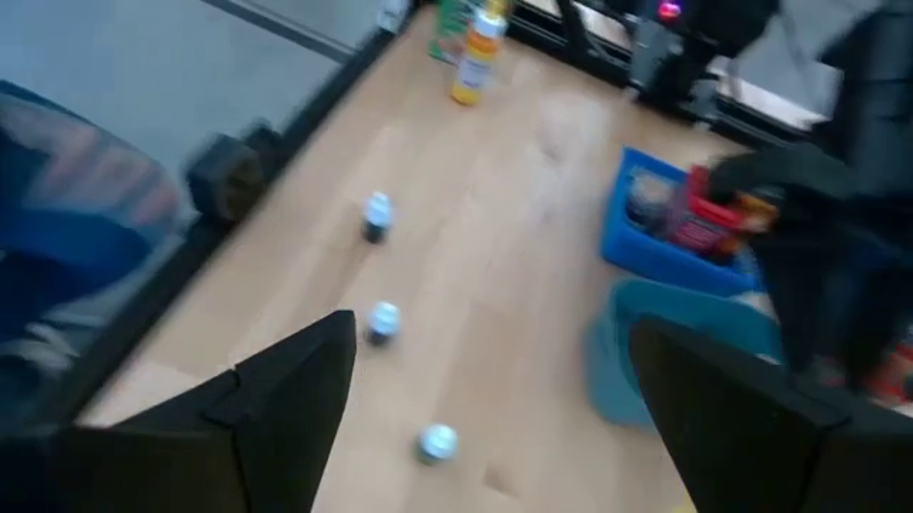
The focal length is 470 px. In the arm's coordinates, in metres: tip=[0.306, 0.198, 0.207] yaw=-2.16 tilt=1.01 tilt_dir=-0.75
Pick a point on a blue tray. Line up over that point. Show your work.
Blue tray: at (654, 258)
Going straight down, the gripper lands at: (384, 490)
Offset right in the picture ≈ 0.219 m
Offset up in the picture ≈ 0.191 m
Picture right, in the arm's axes = (cos(yaw), sin(yaw)) = (cos(-2.16), sin(-2.16)) = (-0.556, -0.831)
Picture up, in the arm's axes = (-sin(yaw), cos(yaw)) = (0.831, -0.556)
Move = offset right × picture right + offset up × picture up = 0.219 × (-0.556, -0.831) + 0.191 × (0.831, -0.556) = (0.037, -0.288) m
Target = tip + move = (0.306, 0.198) + (0.037, -0.288) = (0.343, -0.090) m
Distance to move = √(0.037² + (-0.288)²) = 0.290 m
Lined up before moving (within 0.02 m)? 0.290 ≥ 0.02, so no
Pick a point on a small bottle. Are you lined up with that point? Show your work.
Small bottle: at (490, 26)
Going straight down, the gripper lands at: (384, 490)
Offset right in the picture ≈ 0.054 m
Offset up in the picture ≈ 0.394 m
Picture right, in the arm's axes = (cos(yaw), sin(yaw)) = (cos(-2.16), sin(-2.16)) = (-0.556, -0.831)
Picture up, in the arm's axes = (-sin(yaw), cos(yaw)) = (0.831, -0.556)
Move = offset right × picture right + offset up × picture up = 0.054 × (-0.556, -0.831) + 0.394 × (0.831, -0.556) = (0.297, -0.264) m
Target = tip + move = (0.306, 0.198) + (0.297, -0.264) = (0.603, -0.066) m
Distance to move = √(0.297² + (-0.264)²) = 0.397 m
Lined up (within 0.02 m)? 0.397 ≥ 0.02, so no
